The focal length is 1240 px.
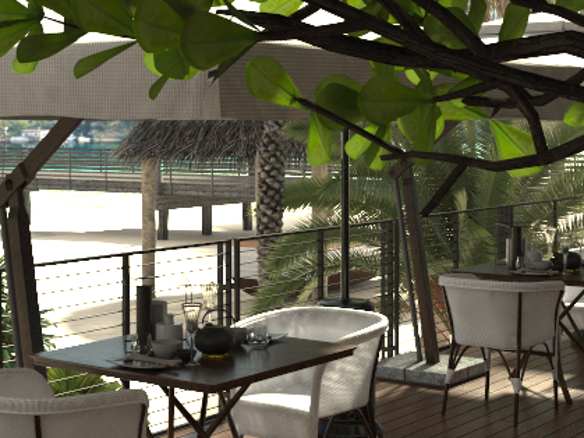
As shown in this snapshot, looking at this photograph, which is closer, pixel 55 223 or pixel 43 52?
pixel 43 52

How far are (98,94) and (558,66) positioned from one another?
2198 mm

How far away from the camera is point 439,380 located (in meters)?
7.75

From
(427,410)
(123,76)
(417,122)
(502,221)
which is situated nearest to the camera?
(417,122)

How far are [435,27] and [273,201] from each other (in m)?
14.3

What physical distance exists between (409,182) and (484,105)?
768 centimetres

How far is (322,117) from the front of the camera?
0.44 m

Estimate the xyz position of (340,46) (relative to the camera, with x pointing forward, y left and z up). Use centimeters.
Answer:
(43, -2, 6)

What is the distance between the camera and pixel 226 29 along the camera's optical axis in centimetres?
37

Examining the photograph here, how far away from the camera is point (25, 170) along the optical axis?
531cm

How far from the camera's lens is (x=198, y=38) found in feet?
1.18

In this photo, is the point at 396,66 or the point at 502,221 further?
the point at 502,221

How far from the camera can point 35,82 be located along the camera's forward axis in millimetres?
3551

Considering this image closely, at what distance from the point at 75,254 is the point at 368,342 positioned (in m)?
30.7

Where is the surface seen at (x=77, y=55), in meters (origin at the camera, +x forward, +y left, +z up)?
(3.45, 0.61, 0.46)

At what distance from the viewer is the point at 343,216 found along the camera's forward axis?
252 inches

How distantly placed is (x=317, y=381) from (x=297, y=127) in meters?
9.27

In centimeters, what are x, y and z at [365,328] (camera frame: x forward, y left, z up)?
(531, -31, -46)

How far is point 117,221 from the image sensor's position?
51.2 metres

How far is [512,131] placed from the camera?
0.46 meters

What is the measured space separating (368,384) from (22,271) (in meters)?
1.59

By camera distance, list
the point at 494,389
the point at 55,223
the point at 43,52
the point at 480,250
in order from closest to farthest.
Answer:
the point at 43,52 → the point at 494,389 → the point at 480,250 → the point at 55,223
